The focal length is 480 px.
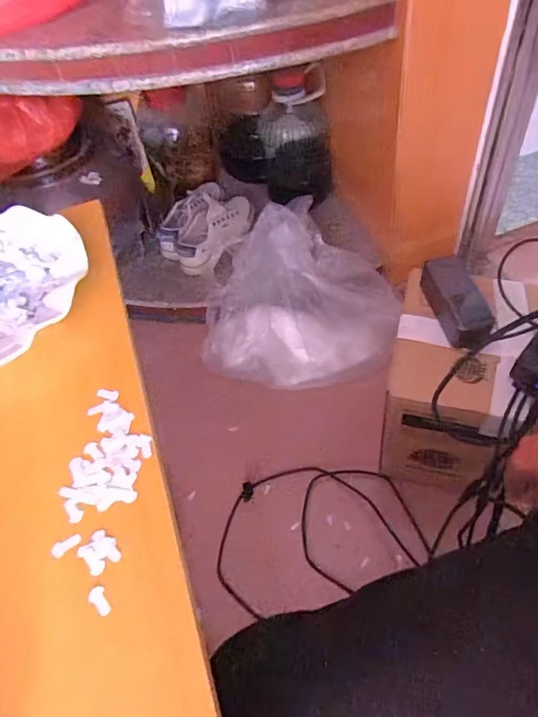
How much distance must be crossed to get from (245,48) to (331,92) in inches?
17.55

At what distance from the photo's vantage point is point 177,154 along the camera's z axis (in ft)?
4.022

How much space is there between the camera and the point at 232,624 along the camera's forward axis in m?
0.766

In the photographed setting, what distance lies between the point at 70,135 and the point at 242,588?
2.775 ft

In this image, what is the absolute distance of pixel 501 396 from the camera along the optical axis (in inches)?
23.55

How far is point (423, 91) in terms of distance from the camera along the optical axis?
109.5cm

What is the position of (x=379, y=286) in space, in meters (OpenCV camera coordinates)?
(0.238, -0.152, 0.999)

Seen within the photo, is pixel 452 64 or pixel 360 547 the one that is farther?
pixel 452 64

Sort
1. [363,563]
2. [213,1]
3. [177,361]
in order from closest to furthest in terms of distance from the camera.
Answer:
1. [213,1]
2. [363,563]
3. [177,361]

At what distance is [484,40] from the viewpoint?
99.6cm

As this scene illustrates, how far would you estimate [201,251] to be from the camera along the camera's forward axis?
1.062 metres

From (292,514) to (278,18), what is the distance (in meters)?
0.750

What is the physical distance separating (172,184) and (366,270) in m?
0.572

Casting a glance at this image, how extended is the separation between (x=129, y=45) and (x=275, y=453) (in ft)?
2.306

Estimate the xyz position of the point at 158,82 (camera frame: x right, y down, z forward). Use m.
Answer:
(-0.150, -0.381, 0.661)

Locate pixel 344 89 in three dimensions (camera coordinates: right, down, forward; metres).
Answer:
(0.171, -0.602, 1.033)

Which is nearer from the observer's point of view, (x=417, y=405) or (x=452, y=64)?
(x=417, y=405)

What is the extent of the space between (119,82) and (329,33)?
296mm

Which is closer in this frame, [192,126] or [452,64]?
[452,64]

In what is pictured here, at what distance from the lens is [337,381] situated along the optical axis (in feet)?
3.223

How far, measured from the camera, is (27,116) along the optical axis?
2.773 ft

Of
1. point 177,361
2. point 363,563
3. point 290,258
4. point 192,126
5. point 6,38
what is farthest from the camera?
point 192,126

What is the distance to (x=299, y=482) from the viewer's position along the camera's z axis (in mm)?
868
